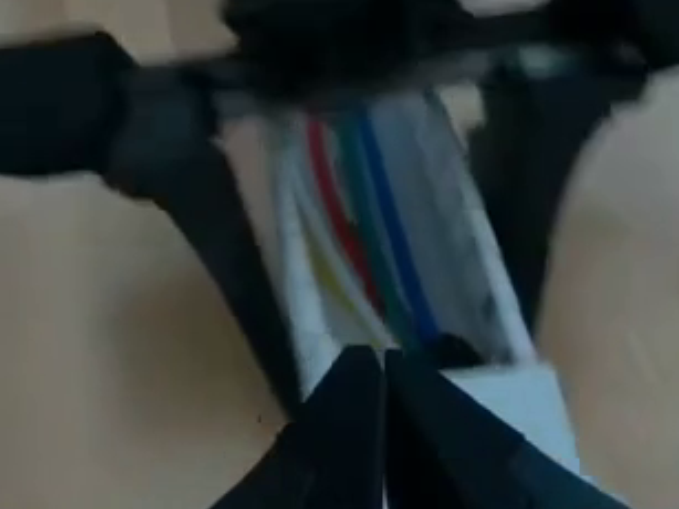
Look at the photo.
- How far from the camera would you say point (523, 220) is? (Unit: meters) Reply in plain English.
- The distance between the lens and point (523, 220) is 0.188 m.
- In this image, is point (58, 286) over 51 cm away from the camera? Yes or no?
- No
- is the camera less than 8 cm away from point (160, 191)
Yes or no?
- No
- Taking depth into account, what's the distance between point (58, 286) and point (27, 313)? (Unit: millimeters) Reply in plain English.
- The distance from point (58, 286) to point (27, 313) is 13 mm.
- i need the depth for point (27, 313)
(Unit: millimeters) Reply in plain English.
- In this image, the depth of point (27, 313) is roughly 225 mm.
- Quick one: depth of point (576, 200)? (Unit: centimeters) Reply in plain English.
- Point (576, 200) has a depth from the camera of 24.6 cm.
